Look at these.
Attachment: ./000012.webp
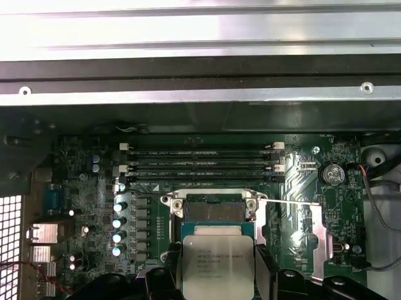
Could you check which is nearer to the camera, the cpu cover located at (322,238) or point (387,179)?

the cpu cover located at (322,238)

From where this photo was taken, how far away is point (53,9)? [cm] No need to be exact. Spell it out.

twenty-nine centimetres

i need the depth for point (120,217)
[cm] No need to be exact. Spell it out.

twenty-four centimetres

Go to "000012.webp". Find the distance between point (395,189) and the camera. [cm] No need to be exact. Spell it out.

twenty-five centimetres

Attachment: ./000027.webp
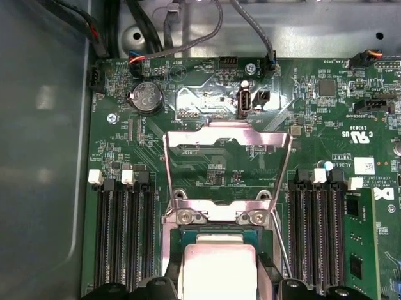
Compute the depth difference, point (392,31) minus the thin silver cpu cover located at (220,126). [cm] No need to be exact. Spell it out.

seven centimetres

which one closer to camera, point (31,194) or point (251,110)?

point (31,194)

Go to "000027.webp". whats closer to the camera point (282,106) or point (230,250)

point (230,250)

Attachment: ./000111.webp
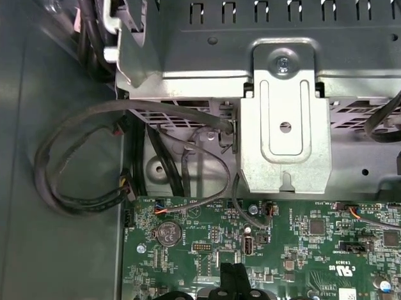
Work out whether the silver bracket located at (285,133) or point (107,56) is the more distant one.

the silver bracket located at (285,133)

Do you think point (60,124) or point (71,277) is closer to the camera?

point (60,124)

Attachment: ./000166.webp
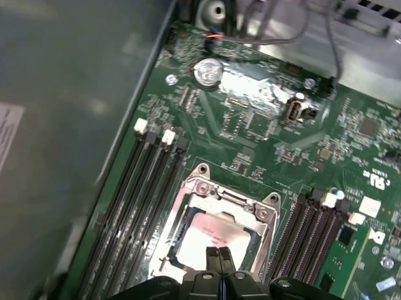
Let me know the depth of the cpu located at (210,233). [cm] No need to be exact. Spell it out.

eighteen centimetres

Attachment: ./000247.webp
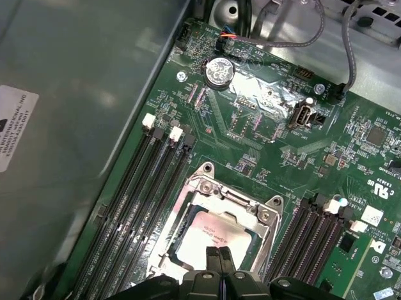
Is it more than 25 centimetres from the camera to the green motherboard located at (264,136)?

no

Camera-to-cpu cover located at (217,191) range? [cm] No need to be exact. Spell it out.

eighteen centimetres

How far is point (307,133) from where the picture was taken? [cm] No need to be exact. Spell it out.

eighteen centimetres

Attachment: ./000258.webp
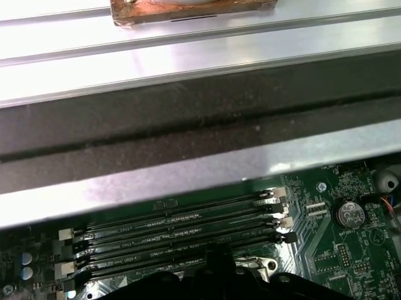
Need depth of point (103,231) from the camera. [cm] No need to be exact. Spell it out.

seventeen centimetres

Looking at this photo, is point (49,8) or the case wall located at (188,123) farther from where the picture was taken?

point (49,8)

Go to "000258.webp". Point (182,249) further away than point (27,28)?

no

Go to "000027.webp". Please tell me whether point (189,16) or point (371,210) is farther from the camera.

point (189,16)

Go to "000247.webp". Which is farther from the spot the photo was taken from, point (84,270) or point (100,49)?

point (84,270)

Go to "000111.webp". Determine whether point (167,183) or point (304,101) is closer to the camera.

point (304,101)

